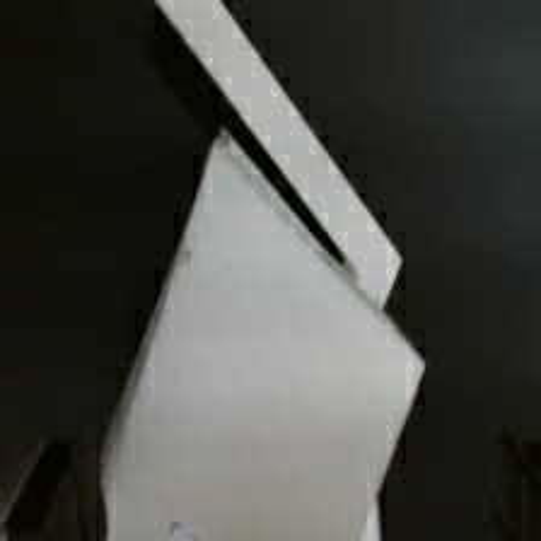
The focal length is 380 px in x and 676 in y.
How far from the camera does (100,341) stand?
0.247 metres

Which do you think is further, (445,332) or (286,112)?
(445,332)

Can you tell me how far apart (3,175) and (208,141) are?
121 millimetres

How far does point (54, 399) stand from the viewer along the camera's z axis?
24.7 centimetres

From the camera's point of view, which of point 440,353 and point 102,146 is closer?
point 102,146

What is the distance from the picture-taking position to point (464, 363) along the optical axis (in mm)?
282

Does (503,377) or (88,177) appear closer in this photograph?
(88,177)

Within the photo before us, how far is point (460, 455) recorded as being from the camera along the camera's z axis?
0.290 metres

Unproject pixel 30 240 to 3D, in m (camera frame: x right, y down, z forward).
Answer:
(-0.149, -0.009, 0.233)

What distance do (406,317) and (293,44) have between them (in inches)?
5.22

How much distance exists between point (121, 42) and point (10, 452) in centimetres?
16.4

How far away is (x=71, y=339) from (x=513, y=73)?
12.26 inches

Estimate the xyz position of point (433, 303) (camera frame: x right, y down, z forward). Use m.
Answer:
(0.114, 0.015, 0.274)

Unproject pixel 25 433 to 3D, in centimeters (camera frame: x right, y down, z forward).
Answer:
(-16.0, 6.1, 24.6)

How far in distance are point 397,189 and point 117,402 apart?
204mm

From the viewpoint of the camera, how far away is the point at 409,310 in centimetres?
27.2

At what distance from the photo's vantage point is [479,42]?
258 millimetres

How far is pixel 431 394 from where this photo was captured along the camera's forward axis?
282 millimetres

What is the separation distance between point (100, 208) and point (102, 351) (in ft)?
0.171

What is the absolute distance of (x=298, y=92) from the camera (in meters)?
0.243

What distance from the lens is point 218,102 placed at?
9.38 inches
